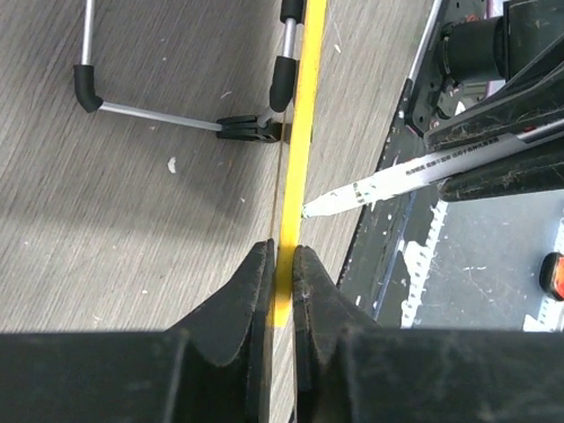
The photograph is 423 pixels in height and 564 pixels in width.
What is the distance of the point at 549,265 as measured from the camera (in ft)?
2.379

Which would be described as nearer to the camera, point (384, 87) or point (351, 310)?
point (351, 310)

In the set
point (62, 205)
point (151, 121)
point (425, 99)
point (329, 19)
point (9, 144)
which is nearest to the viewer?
point (9, 144)

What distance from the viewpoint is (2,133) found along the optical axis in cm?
25.2

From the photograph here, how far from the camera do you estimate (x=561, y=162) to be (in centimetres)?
12.9

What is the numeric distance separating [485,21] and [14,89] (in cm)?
41.8

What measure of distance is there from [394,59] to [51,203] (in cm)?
33.6

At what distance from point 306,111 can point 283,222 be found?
3.4 centimetres

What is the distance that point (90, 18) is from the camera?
0.265 m

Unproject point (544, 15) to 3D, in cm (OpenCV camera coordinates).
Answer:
(22.3, -16.6, 40.2)

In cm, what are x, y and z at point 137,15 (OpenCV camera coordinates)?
(-8.8, -11.9, 29.2)

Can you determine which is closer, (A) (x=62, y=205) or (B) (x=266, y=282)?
(B) (x=266, y=282)

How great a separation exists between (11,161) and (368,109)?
0.979 feet

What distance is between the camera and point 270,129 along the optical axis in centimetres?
35.0

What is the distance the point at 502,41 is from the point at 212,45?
0.952 feet

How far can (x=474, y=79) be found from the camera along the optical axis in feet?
1.598

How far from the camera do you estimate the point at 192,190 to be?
1.084 ft

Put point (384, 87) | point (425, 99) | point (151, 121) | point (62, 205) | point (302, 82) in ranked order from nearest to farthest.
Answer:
1. point (302, 82)
2. point (62, 205)
3. point (151, 121)
4. point (384, 87)
5. point (425, 99)

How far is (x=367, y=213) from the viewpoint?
0.455 metres

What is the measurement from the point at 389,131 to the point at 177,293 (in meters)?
0.258

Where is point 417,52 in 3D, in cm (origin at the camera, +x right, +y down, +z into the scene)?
(13.8, -16.2, 48.7)

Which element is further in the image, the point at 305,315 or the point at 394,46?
the point at 394,46

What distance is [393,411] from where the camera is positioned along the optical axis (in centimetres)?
3.1
